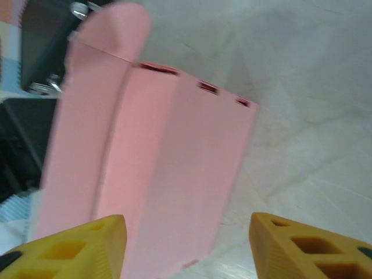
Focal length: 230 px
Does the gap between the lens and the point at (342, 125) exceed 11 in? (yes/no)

no

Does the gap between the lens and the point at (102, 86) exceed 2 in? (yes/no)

yes

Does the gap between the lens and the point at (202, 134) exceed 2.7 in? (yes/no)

yes

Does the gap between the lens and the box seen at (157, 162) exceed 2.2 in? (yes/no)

yes

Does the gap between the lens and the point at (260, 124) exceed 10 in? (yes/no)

no

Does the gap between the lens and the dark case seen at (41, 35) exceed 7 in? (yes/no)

yes

